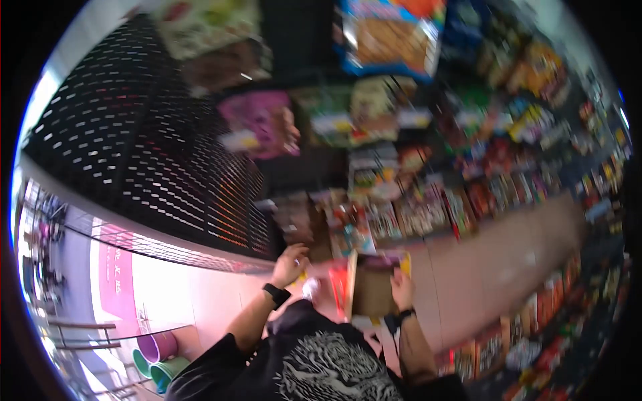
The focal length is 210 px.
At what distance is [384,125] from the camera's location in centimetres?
57.3

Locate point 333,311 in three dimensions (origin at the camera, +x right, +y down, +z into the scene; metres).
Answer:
(0.052, 0.722, 1.286)

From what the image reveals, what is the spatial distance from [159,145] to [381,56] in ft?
1.566

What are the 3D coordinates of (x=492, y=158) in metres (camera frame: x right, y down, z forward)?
(0.894, -0.255, 0.805)

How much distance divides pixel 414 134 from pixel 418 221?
0.882 m

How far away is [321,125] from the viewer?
344 millimetres

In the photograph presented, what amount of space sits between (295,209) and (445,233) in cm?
115.8

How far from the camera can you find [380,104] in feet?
1.597

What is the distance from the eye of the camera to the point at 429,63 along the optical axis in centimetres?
26.6

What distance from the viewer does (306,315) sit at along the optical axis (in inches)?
22.03

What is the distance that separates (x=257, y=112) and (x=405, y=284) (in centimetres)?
64.8

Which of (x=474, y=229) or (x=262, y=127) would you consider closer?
(x=262, y=127)

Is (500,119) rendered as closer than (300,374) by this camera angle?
No

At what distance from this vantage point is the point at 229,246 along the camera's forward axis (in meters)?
0.591

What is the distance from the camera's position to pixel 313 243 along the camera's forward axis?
1.261 metres

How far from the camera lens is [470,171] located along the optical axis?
88.5 centimetres

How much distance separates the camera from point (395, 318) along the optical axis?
1.660ft

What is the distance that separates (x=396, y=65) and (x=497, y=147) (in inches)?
33.89

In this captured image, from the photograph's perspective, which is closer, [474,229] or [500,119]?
[500,119]

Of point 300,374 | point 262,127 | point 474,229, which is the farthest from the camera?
point 474,229

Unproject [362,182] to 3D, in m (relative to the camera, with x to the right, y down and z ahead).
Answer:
(0.141, -0.090, 0.775)

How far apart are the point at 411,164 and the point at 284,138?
532 mm

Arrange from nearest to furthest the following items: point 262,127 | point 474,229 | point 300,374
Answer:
point 300,374 → point 262,127 → point 474,229
